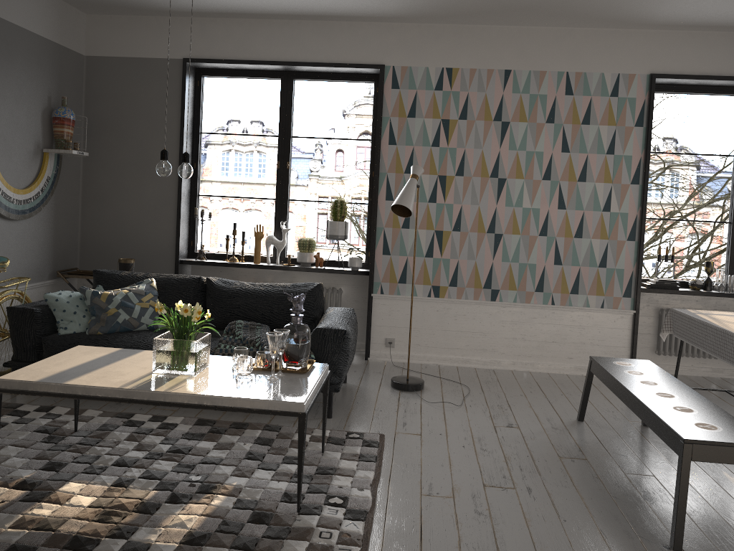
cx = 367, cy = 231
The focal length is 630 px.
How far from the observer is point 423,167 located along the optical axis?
5.61m

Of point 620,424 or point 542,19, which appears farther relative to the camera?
point 542,19

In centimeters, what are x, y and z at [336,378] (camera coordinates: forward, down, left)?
(412, 95, 20)

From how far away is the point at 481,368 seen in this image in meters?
5.60

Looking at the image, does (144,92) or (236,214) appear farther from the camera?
(236,214)

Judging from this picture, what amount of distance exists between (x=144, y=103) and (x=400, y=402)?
11.6ft

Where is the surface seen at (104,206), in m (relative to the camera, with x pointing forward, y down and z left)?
(5.88, -0.23, 2.44)

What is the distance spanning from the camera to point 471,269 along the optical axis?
18.4 ft

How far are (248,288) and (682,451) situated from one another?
119 inches

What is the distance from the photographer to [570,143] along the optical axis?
5.50 metres

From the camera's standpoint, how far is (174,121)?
5.79 metres

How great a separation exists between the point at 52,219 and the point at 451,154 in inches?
138

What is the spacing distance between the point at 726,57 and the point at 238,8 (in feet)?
13.6

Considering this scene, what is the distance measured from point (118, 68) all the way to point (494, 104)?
11.2 ft

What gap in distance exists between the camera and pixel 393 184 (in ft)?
18.5

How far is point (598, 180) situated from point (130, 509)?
4.41 metres

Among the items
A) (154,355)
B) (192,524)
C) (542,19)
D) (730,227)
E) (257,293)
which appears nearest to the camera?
(192,524)

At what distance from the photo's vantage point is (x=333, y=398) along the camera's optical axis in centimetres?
450

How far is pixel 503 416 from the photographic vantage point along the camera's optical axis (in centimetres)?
431

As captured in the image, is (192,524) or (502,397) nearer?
(192,524)

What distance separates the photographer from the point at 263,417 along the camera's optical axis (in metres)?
4.04

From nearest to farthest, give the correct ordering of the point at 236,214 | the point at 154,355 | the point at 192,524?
1. the point at 192,524
2. the point at 154,355
3. the point at 236,214

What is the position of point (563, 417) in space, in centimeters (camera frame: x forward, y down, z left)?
(434, 127, -134)
